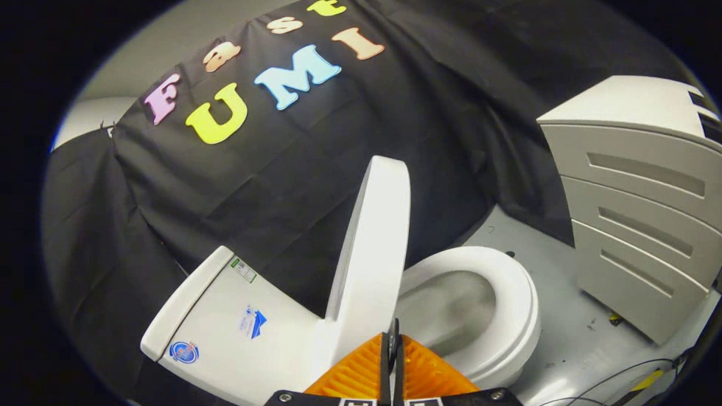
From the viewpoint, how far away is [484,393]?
49 mm

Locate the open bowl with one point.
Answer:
(451,309)

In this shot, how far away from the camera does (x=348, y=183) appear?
1.01 meters

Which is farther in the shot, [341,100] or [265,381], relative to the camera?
[341,100]

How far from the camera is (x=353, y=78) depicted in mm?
976

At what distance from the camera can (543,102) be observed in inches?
25.42

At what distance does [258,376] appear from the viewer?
0.899 ft

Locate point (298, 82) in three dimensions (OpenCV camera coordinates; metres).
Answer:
(-0.302, -0.633, 0.953)

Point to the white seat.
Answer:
(507, 312)

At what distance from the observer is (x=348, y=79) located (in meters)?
0.97

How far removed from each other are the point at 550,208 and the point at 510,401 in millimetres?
1015

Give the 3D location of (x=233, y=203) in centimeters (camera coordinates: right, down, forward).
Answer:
(-55.7, -1.8, 94.8)

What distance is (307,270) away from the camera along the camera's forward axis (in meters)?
1.01

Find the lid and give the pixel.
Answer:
[374,246]

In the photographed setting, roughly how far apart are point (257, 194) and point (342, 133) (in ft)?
1.50

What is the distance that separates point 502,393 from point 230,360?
402mm

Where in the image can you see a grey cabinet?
(647, 210)

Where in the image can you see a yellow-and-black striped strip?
(617,404)

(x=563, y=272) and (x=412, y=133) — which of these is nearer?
(x=563, y=272)

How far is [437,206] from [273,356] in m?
0.95

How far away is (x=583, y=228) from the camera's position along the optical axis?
0.31 m

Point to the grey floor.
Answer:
[572, 327]

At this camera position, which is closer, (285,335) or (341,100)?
(285,335)
